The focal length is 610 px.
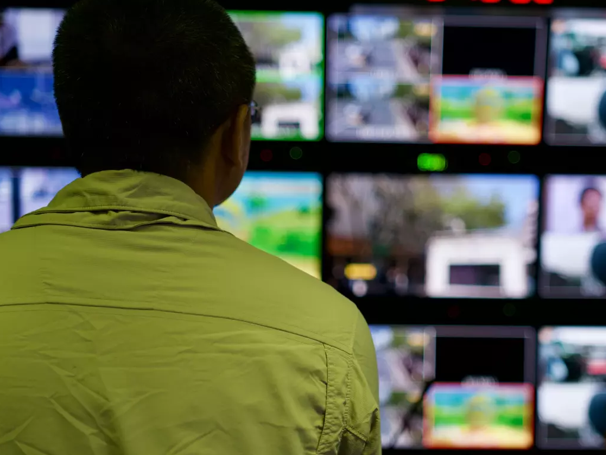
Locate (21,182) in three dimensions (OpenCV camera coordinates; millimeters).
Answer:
(-864, -138, 1877)

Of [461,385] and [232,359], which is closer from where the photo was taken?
[232,359]

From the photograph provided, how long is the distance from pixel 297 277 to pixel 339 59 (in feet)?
4.11

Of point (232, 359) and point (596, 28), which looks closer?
point (232, 359)

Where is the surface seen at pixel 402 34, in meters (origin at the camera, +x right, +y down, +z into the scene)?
(0.30, -0.59, 1.83)

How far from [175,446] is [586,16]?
175 centimetres

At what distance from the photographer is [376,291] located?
75.6 inches

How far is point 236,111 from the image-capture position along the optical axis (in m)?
0.77

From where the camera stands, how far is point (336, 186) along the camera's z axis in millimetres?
1887

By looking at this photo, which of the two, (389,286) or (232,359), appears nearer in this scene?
(232,359)

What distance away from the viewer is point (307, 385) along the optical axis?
0.69 metres

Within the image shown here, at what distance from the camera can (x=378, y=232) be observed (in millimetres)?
1920

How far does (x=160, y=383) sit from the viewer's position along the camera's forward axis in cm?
63

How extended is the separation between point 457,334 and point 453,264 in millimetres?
225

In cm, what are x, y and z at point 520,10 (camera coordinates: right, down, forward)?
(62, -62, 171)

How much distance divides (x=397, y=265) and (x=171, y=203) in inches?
50.8

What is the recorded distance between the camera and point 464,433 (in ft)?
6.30

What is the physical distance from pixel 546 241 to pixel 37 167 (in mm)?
1592

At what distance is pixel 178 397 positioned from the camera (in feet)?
2.07

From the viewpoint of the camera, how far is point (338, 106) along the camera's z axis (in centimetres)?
185

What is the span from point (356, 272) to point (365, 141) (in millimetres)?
411
